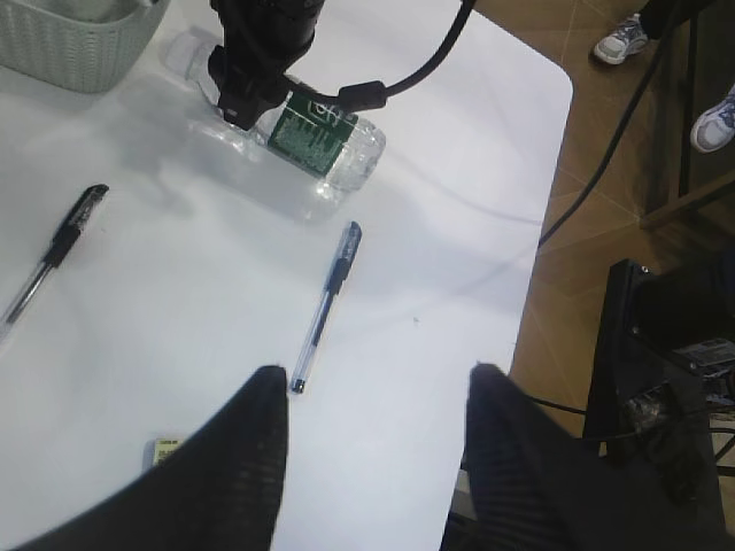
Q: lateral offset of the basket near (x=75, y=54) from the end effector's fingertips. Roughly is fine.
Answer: left 0.20 meters
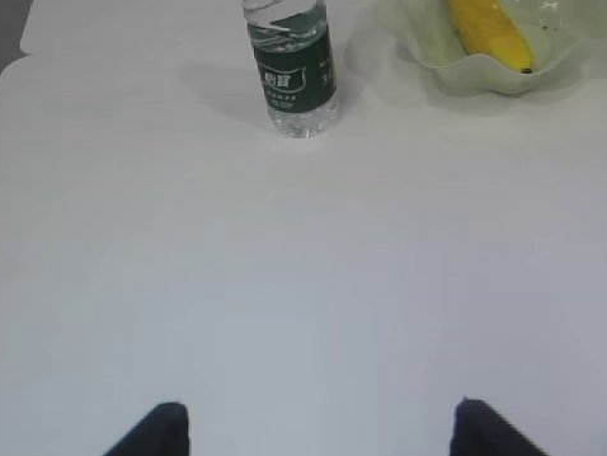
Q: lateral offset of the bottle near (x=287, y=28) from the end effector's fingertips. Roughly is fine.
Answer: left 0.02 meters
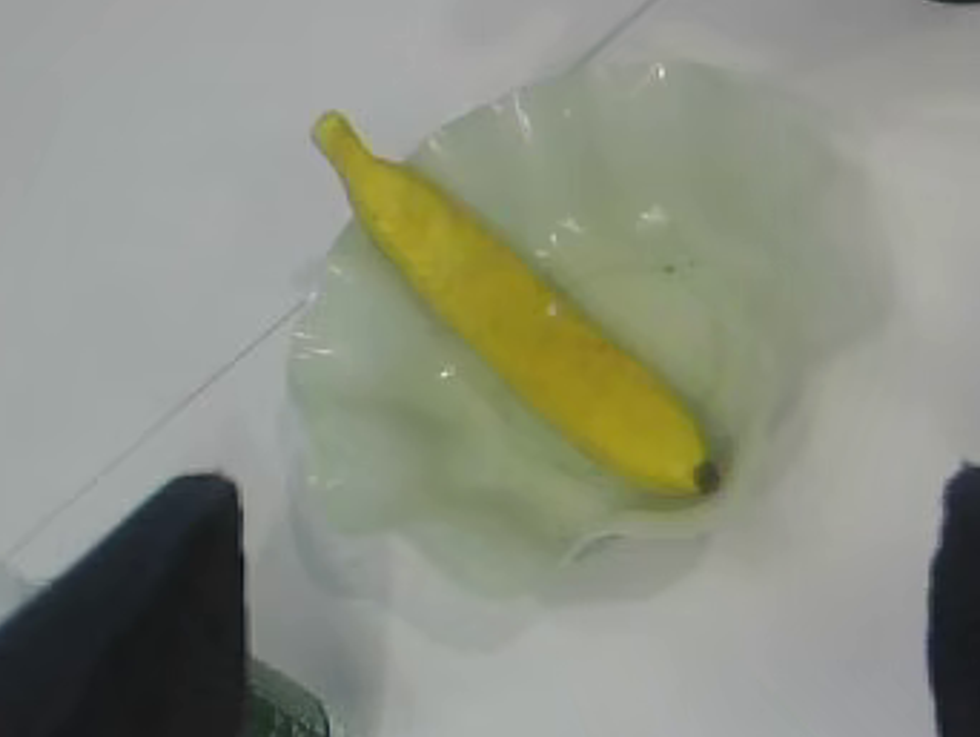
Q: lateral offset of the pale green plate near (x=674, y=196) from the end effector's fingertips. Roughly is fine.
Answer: right 0.04 meters
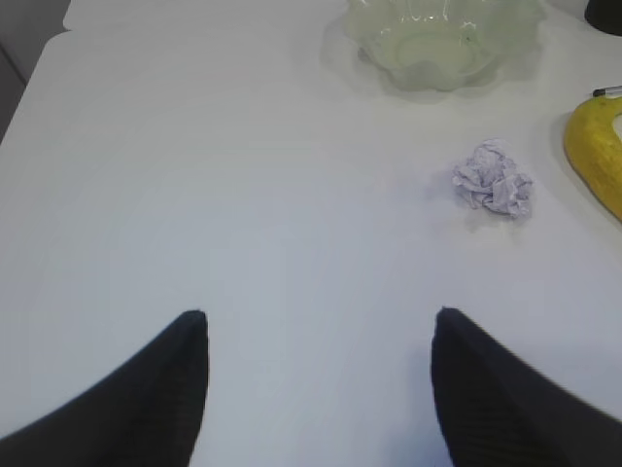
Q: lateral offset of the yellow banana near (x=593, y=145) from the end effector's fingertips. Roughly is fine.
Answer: right 0.24 meters
